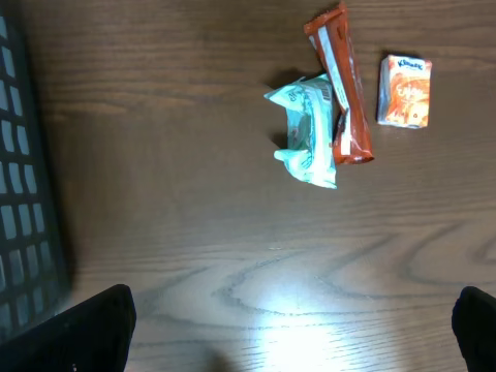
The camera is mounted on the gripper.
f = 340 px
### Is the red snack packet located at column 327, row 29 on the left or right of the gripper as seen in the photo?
right

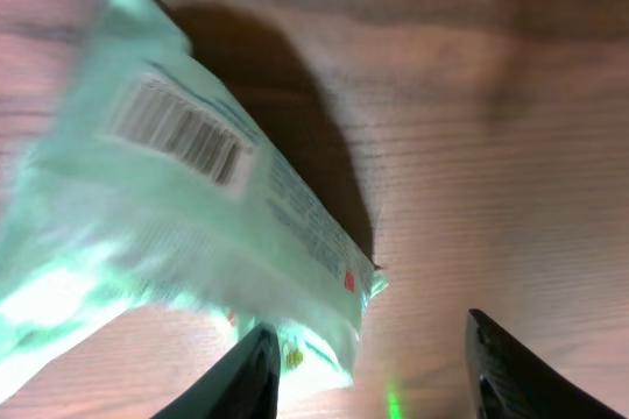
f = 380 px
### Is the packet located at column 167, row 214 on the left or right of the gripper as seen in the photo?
left

